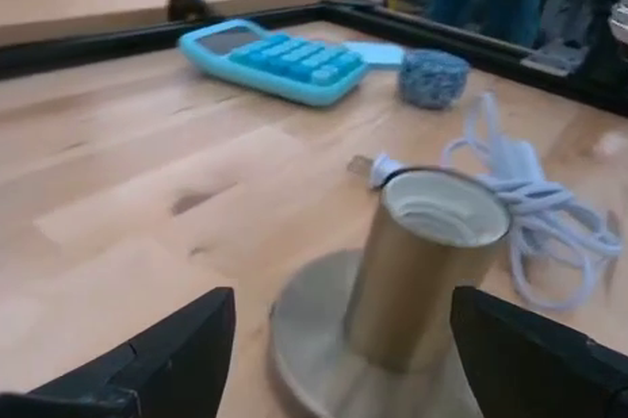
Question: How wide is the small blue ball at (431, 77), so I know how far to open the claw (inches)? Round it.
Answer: about 2 inches

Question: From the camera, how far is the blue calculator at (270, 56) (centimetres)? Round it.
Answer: about 39 centimetres

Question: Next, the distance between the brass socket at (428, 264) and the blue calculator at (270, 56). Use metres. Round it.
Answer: about 0.31 metres

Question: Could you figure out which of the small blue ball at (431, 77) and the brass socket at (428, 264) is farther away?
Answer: the small blue ball

